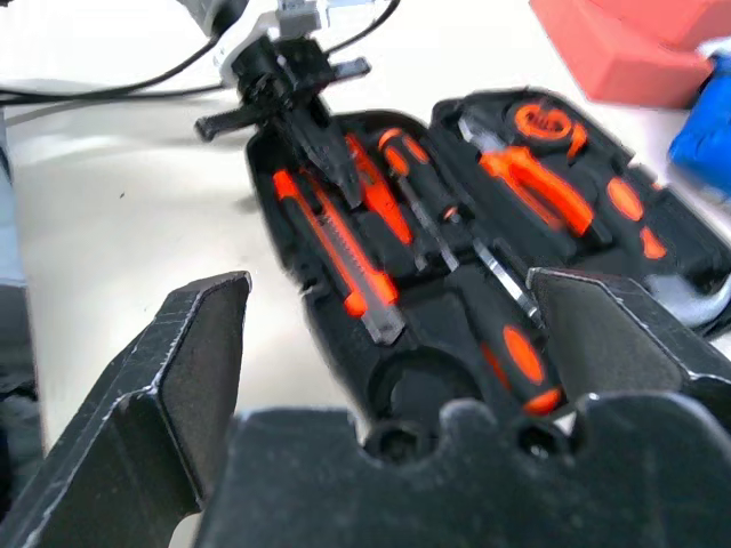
- depth order the point at x=442, y=119 vs the point at x=43, y=171 - farther: point at x=442, y=119
- camera range to the point at x=380, y=187 (cm): 30.3
- depth at the point at x=234, y=201 (cm): 30.0
- distance from camera to the point at x=307, y=209 (cm): 27.9
